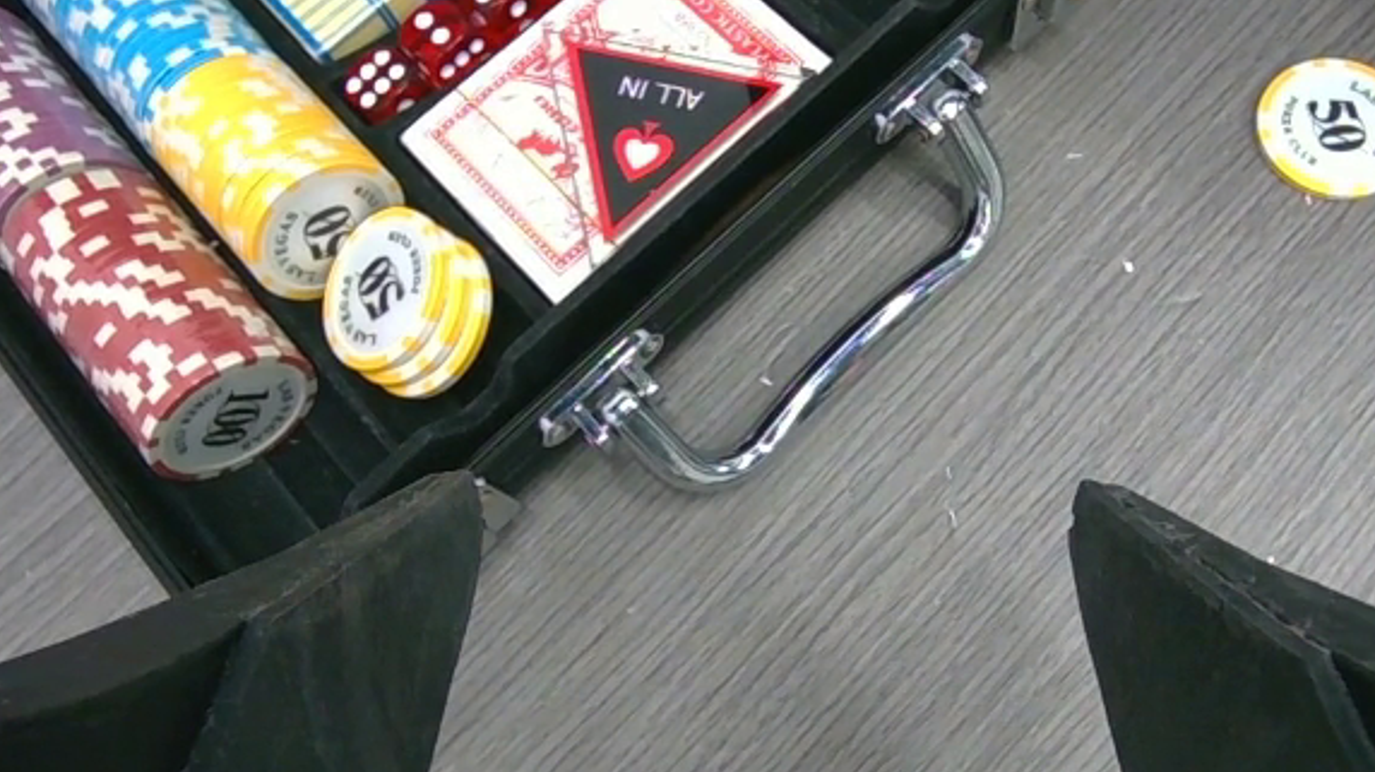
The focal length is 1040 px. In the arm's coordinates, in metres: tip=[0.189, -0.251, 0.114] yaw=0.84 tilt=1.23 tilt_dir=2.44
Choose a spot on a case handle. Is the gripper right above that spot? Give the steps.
Case handle: at (609, 412)
Spot straight below the gripper: (809, 606)
Offset right in the picture ≈ -0.042 m
Offset up in the picture ≈ 0.038 m
Picture right, in the arm's axes = (cos(yaw), sin(yaw)) = (cos(0.84), sin(0.84)) = (0.667, 0.745)
Picture up, in the arm's axes = (-sin(yaw), cos(yaw)) = (-0.745, 0.667)
Move = offset right · picture right + offset up · picture up = -0.042 · (0.667, 0.745) + 0.038 · (-0.745, 0.667) = (-0.056, -0.006) m
Goal = tip + move = (0.189, -0.251) + (-0.056, -0.006) = (0.133, -0.257) m
Length of the move = √((-0.056)² + (-0.006)²) = 0.056 m
Lined up (within 0.02 m)? 0.056 ≥ 0.02, so no
